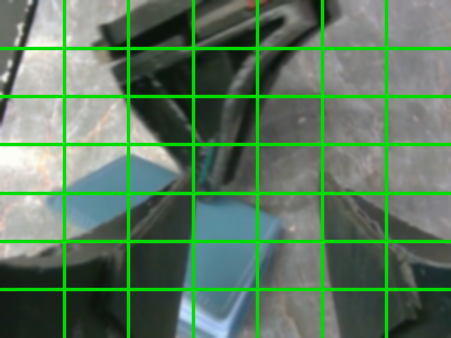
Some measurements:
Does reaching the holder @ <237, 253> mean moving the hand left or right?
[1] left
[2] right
1

